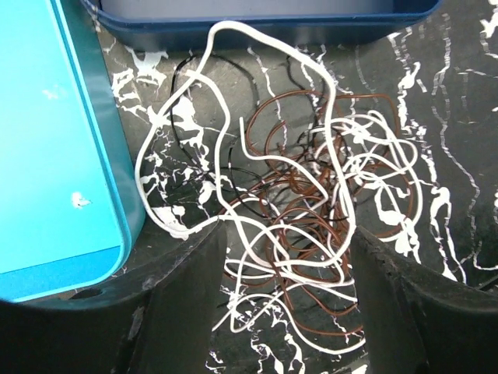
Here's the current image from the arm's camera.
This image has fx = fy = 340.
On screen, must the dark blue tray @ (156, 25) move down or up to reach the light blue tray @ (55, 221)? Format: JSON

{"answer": "down"}

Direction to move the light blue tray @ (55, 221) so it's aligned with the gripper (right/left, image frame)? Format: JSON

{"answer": "right"}

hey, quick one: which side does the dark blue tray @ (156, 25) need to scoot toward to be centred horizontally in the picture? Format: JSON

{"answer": "right"}

